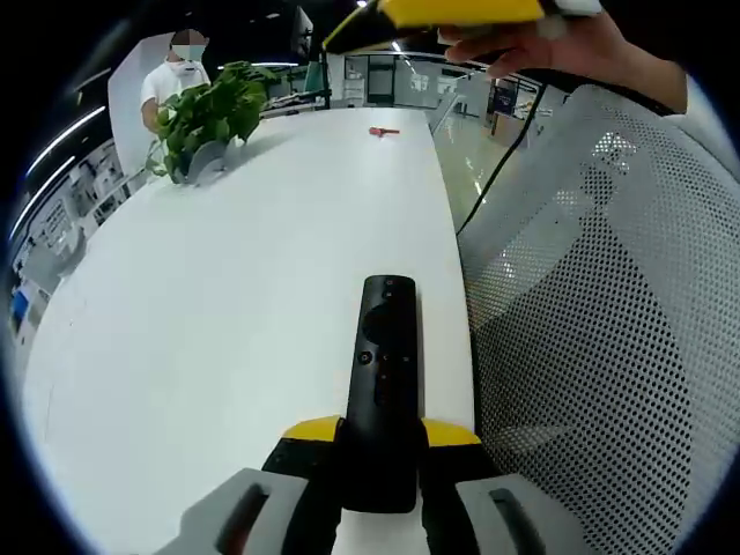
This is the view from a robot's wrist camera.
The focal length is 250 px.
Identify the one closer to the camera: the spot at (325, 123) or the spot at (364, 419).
The spot at (364, 419) sits closer.
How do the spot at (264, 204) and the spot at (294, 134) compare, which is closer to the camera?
It looks like the spot at (264, 204) is nearer.
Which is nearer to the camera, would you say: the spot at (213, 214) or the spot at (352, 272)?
That would be the spot at (352, 272).
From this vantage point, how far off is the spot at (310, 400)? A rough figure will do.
Roughly 13 centimeters.
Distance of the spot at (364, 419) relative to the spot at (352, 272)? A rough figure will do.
Approximately 12 centimeters.
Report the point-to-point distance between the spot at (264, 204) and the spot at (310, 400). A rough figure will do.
They're about 27 centimeters apart.
